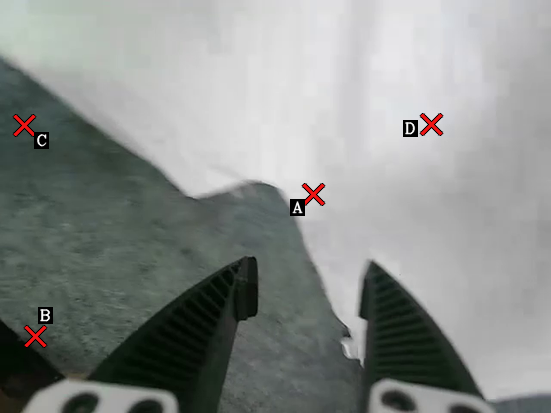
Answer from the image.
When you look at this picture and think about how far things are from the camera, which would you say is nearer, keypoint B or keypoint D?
Keypoint D, it seems.
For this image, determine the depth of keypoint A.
187 millimeters from the camera.
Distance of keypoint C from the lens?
Maybe 176 millimeters.
